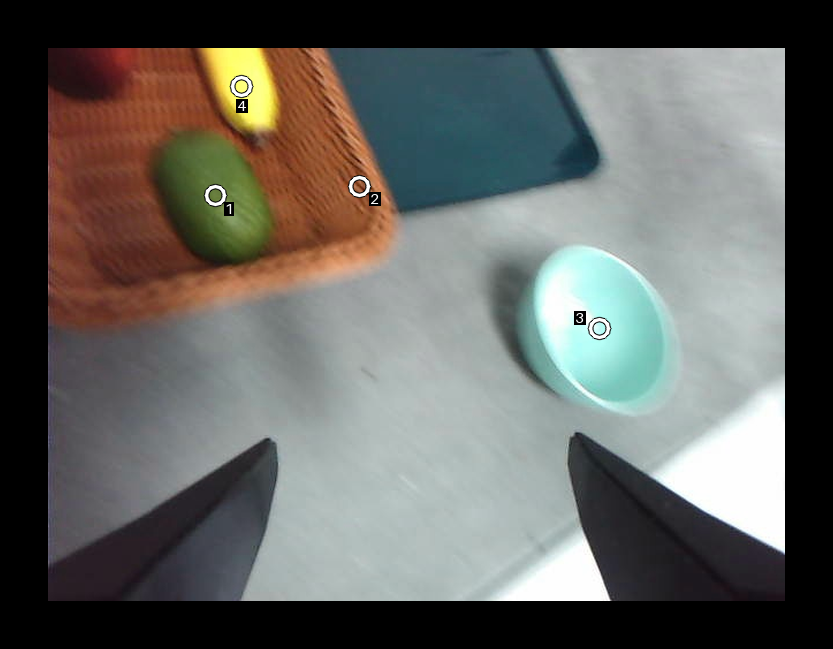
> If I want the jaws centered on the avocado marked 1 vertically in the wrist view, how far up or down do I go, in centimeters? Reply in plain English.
Should be 3.8 cm up.
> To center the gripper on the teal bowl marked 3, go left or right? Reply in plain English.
Pretty sure it's right.
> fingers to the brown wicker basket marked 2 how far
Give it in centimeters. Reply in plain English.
Looks like 23.9 cm.
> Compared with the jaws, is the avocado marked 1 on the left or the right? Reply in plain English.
Pretty sure it's left.
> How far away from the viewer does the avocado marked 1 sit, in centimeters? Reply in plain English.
Close to 27.7 cm.
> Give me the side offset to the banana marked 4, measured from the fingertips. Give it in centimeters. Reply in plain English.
Estimate: 11.5 cm left.
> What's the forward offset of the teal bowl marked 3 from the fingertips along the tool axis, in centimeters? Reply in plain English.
Around 30.4 cm to go.
